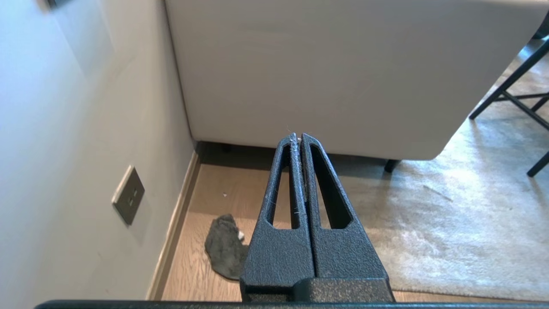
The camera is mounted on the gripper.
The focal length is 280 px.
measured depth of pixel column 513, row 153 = 124.5 cm
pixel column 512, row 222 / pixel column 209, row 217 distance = 107.3 cm
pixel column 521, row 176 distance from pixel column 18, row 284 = 156.0 cm
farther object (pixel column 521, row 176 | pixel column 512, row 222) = Pixel column 521, row 176
